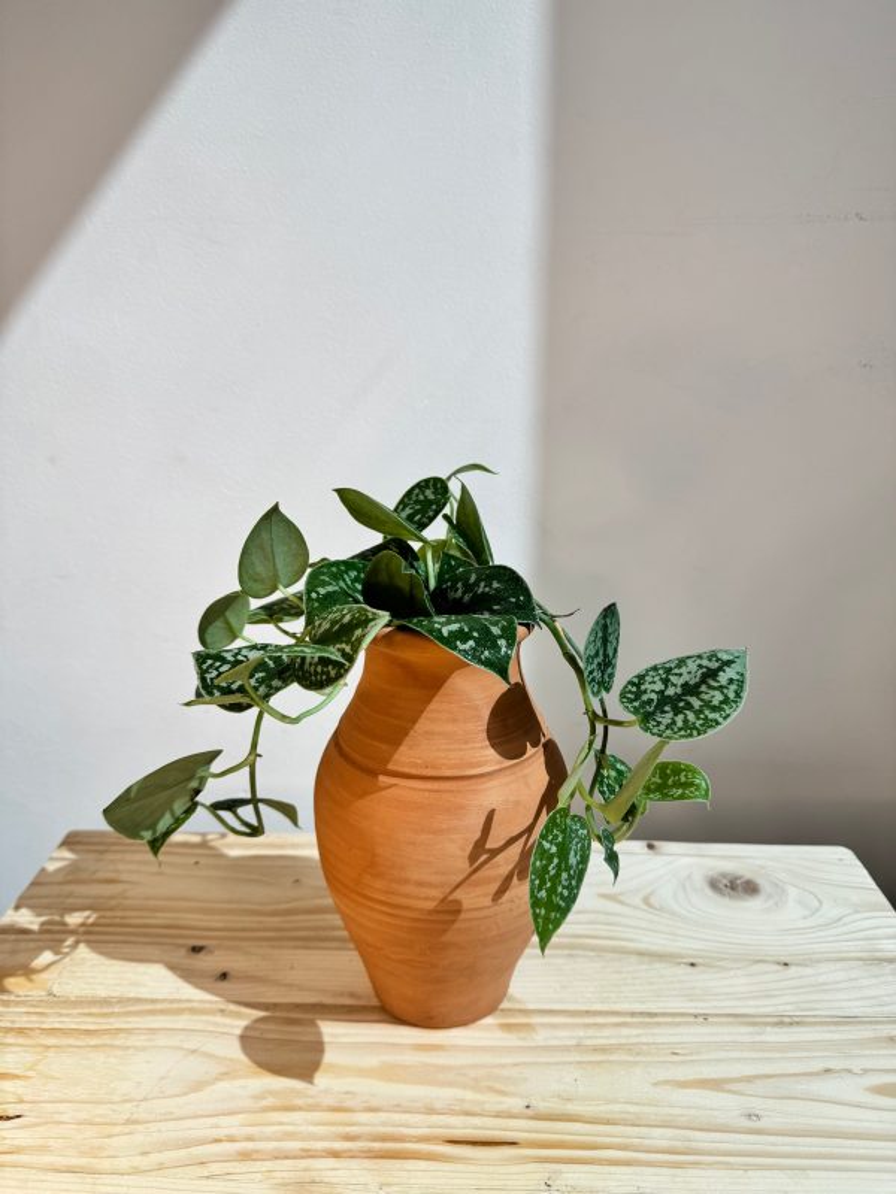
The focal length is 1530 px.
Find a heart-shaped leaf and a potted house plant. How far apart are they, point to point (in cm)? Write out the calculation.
Heart-shaped leaf: at (557, 870), depth ≈ 80.5 cm
Potted house plant: at (432, 742), depth ≈ 85.3 cm
Difference across the image ≈ 9.2 cm
Depth difference = 85.3 - 80.5 = 4.8 cm
Straight-line distance = √(difference across the image² + depth difference²) = √(9.2² + 4.8²) = 10.4 cm
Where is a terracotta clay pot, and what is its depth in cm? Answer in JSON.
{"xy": [435, 826], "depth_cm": 84.6}
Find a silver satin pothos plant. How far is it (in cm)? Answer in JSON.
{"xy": [462, 626], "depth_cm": 78.2}
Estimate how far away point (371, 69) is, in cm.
110.8
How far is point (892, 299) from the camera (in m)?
1.130
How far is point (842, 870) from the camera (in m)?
1.096
